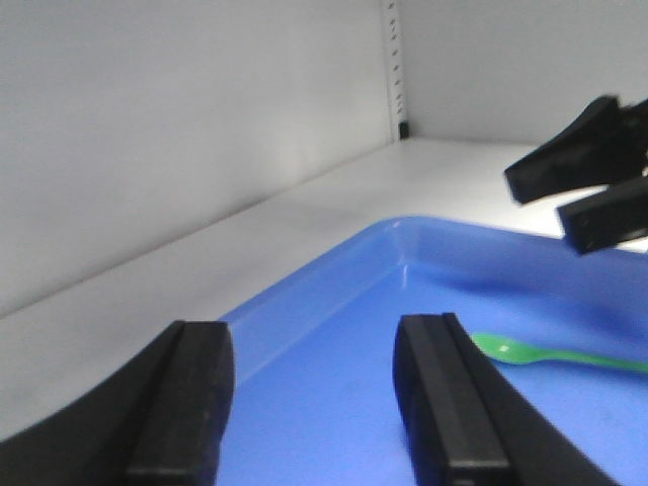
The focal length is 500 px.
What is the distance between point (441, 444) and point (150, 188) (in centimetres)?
42.9

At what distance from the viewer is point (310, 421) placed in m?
0.237

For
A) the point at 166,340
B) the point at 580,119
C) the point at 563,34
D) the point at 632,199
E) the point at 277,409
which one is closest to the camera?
the point at 166,340

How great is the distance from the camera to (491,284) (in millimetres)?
328

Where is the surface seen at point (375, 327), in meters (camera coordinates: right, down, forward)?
(0.038, 0.063, 0.296)

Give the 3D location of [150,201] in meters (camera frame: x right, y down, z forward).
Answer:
(-0.149, -0.018, 0.464)

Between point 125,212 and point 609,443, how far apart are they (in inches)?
15.36

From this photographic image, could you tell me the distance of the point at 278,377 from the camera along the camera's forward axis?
270 millimetres

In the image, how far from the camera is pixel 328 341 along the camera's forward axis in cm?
29.1

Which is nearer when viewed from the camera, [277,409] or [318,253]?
[277,409]

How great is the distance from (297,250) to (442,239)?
0.408 feet

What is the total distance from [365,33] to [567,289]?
44.3 centimetres

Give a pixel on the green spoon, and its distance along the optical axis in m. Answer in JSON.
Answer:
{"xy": [553, 354], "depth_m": 0.252}

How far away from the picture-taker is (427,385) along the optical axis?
0.273 ft

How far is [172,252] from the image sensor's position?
453 millimetres

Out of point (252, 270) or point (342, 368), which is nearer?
point (342, 368)

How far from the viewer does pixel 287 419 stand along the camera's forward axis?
241 mm

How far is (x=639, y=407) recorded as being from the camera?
21.8 centimetres
